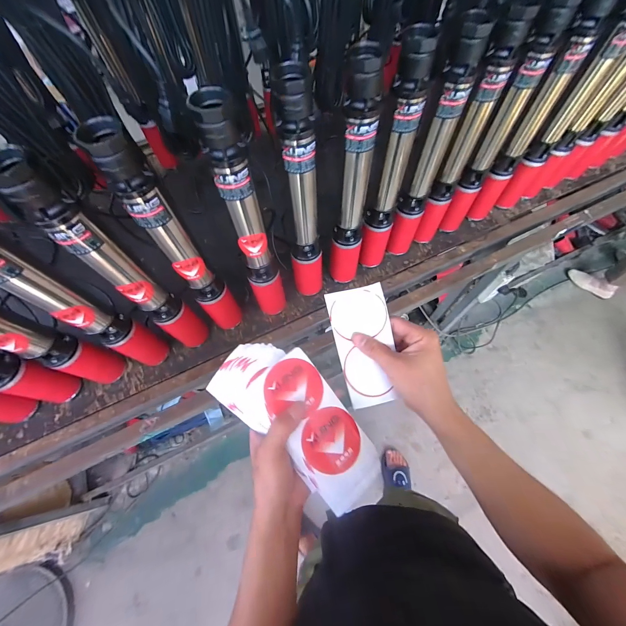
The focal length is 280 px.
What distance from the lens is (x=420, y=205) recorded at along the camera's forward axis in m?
0.73

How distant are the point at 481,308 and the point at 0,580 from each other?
252.7cm

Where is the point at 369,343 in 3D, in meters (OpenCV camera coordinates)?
(0.067, 0.036, 0.334)

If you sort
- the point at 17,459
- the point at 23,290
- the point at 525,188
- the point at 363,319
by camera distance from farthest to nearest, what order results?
the point at 525,188, the point at 17,459, the point at 23,290, the point at 363,319

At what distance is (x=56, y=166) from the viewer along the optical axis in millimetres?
484

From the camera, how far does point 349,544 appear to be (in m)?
0.44

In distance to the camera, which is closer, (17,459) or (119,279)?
(119,279)

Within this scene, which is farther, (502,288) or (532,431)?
(532,431)

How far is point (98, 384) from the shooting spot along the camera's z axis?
729mm

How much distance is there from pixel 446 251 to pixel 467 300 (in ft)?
1.60

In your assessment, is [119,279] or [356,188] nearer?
[119,279]

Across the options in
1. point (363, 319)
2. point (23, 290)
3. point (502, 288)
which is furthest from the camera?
point (502, 288)

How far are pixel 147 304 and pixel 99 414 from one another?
0.36 metres

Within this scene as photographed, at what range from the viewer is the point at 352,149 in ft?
1.60

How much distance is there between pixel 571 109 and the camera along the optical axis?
27.90 inches

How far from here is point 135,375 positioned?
73.6cm

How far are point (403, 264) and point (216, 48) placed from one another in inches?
26.19

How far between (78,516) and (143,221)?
4.749 ft

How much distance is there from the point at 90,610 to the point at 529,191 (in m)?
2.27

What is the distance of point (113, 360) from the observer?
0.74m

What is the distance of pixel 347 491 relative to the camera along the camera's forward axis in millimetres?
303

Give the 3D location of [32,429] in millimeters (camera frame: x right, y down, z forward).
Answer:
(-685, 285, 690)

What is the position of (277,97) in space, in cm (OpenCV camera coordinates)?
(-4.9, -29.7, 38.9)
